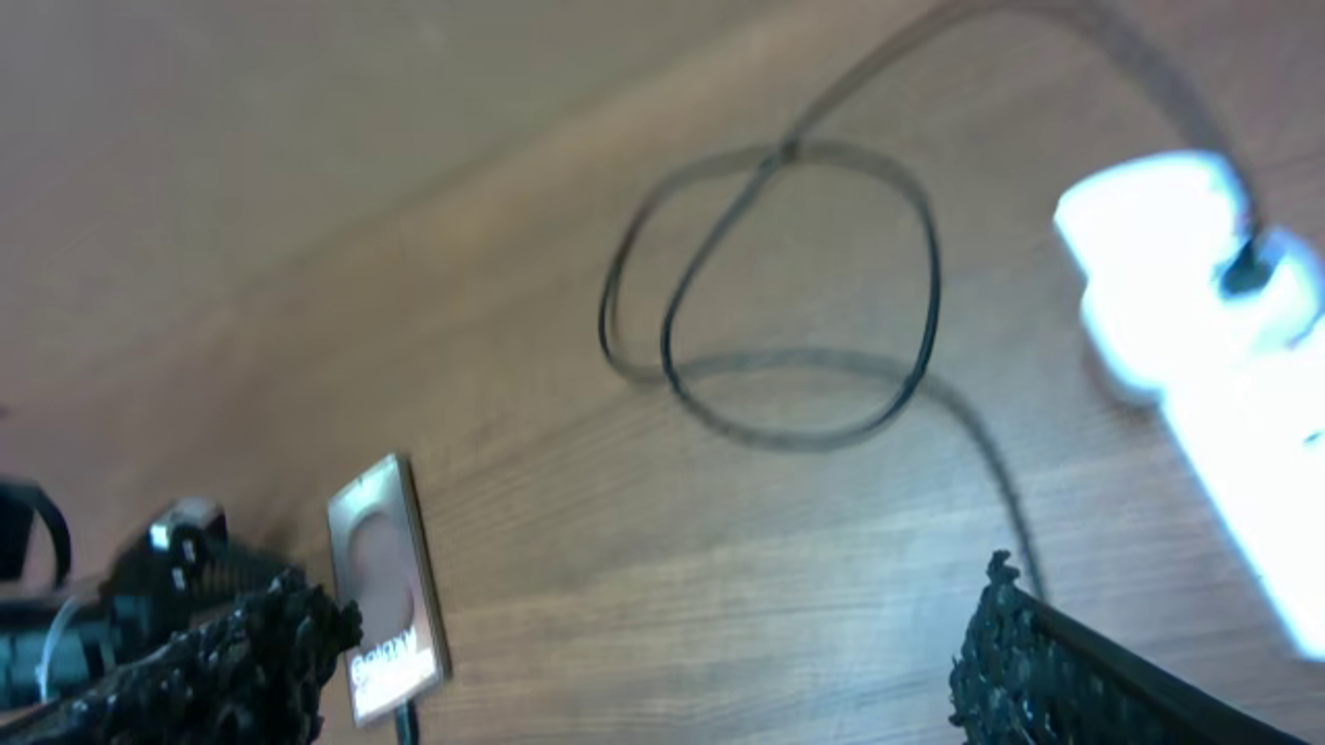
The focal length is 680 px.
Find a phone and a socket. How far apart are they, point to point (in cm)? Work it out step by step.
Phone: pixel (388, 586), depth ≈ 44.9 cm
Socket: pixel (1222, 373), depth ≈ 25.7 cm
Gap across the image ≈ 42.4 cm
Depth gap = 44.9 - 25.7 = 19.2 cm
Total distance = √(gap across the image² + depth gap²) = √(42.4² + 19.2²) = 46.5 cm
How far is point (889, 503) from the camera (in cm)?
32.6
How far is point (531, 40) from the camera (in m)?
0.502
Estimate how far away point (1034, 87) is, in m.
0.370
